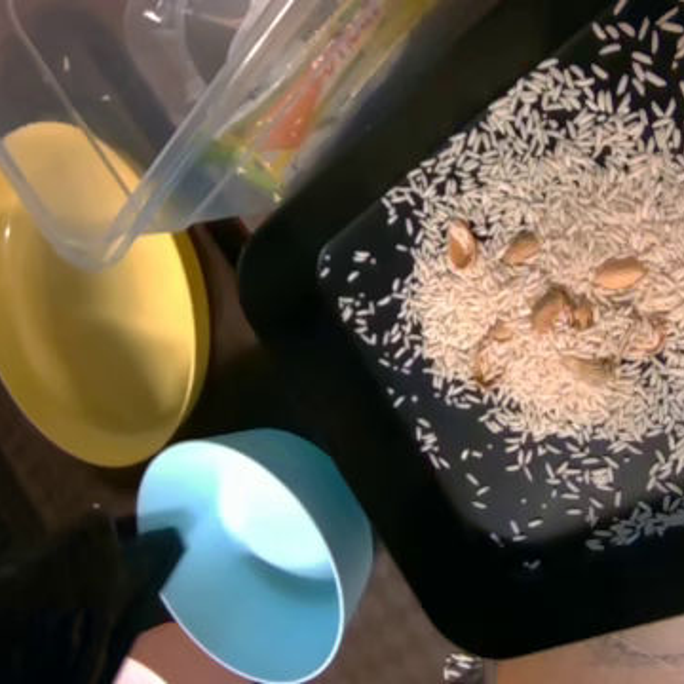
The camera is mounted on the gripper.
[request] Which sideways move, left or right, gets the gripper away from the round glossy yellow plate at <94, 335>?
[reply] Right.
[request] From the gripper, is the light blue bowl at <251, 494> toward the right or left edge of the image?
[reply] Left.
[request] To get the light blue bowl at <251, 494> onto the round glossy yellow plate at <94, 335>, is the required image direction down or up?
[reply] Up.
